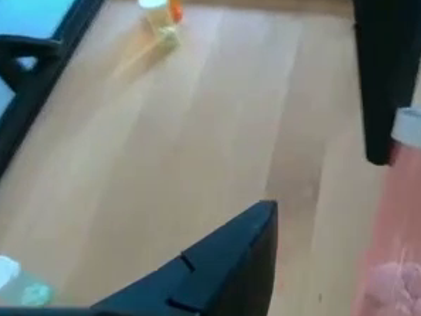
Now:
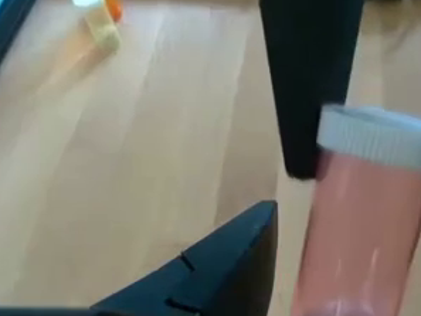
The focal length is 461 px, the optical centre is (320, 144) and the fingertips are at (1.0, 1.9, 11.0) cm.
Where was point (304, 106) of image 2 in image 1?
[381, 107]
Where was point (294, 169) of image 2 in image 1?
[372, 157]
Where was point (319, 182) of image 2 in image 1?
[391, 167]
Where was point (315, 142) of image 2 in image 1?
[389, 136]
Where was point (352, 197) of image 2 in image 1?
[415, 181]
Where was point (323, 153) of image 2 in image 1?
[395, 145]
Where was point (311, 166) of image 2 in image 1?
[385, 155]
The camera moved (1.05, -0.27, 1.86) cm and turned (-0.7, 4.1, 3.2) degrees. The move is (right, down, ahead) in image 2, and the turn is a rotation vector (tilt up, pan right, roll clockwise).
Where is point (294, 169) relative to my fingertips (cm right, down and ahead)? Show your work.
Same point in image 1: (372, 157)
Lens distortion: small
With the camera's turn undone = (372, 157) rotated by (0.7, -4.1, -3.2) degrees = (339, 149)
Shift in x = 339 − 294 = 45 px
Pixels from centre = 339 − 320 = 19 px
Depth = (focal length × move right − pixels from centre × move ahead) / shift = (461 × 1.05 − 19 × 1.86) / 45 = (484.05 − 35.34) / 45 = 448.71 / 45 = 10.0 cm
Right of the camera = (x − centre x) × depth / focal length = (294 − 320) × 10.0 / 461 = -0.6 cm
Down from the camera = (y − centre y) × depth / focal length = (169 − 144) × 10.0 / 461 = 0.5 cm
Offset = (right, down, depth) − fingertips = (-0.6, 0.5, 10.0) − (1.0, 1.9, 11.0) = (-1.6, -1.4, -1.0) cm
Between the fingers? maybe
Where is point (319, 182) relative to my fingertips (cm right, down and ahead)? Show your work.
Same point in image 1: (391, 167)
Lens distortion: small
With the camera's turn undone = (391, 167) rotated by (0.7, -4.1, -3.2) degrees = (359, 158)
Shift in x = 359 − 319 = 40 px
Pixels from centre = 359 − 320 = 39 px
Depth = (focal length × move right − pixels from centre × move ahead) / shift = (461 × 1.05 − 39 × 1.86) / 40 = (484.05 − 72.54) / 40 = 411.51 / 40 = 10.3 cm
Right of the camera = (x − centre x) × depth / focal length = (319 − 320) × 10.3 / 461 = 0.0 cm
Down from the camera = (y − centre y) × depth / focal length = (182 − 144) × 10.3 / 461 = 0.8 cm
Offset = (right, down, depth) − fingertips = (0.0, 0.8, 10.3) − (1.0, 1.9, 11.0) = (-1.0, -1.1, -0.7) cm
Between the fingers? maybe
